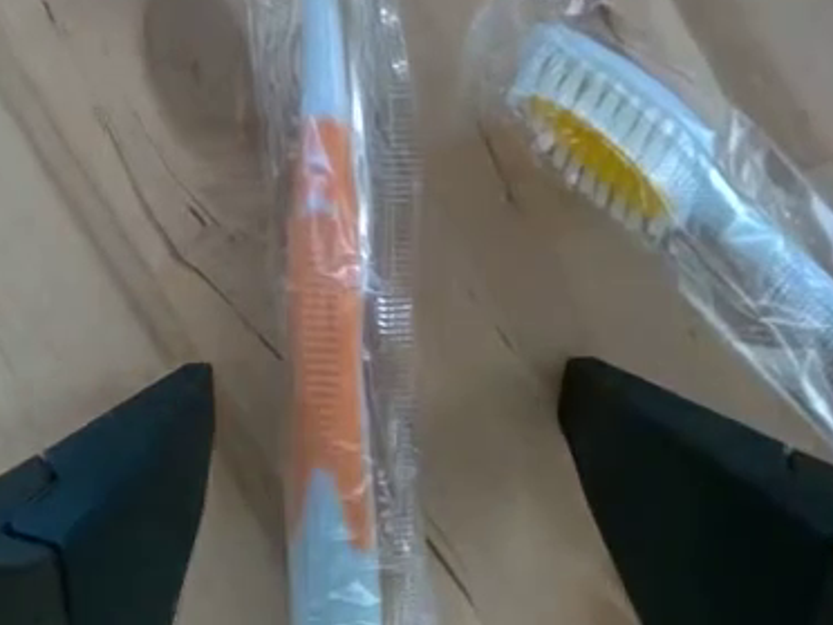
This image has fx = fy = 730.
To aim the arm at the orange toothbrush located at x=325, y=308, jog it 12 mm left and 17 mm up.
In this image, the depth of the orange toothbrush located at x=325, y=308 is roughly 95 mm.
